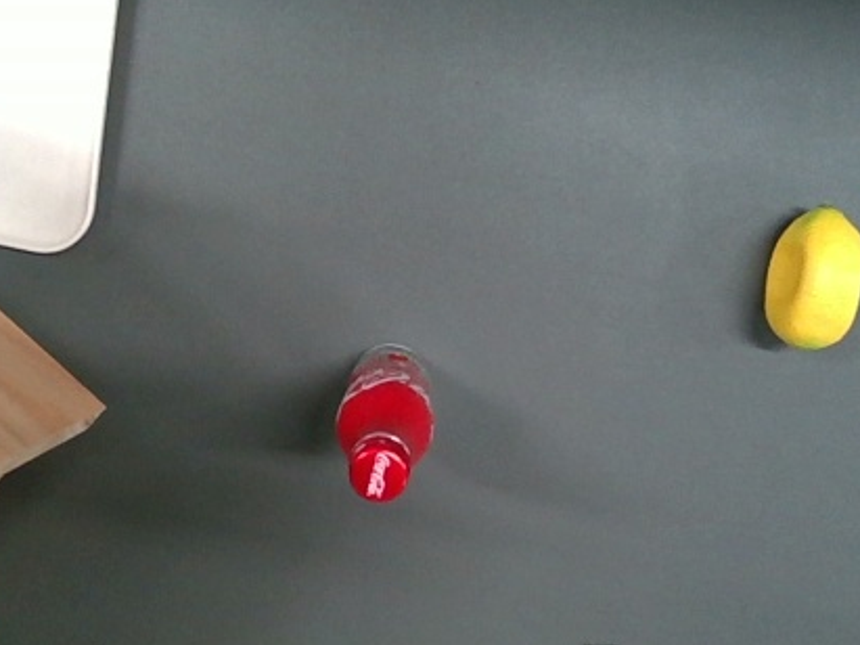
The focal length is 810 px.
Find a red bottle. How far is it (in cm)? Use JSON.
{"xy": [386, 417], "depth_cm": 39.9}
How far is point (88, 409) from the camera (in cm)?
37.4
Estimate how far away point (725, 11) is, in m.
0.485
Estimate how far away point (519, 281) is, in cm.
52.6
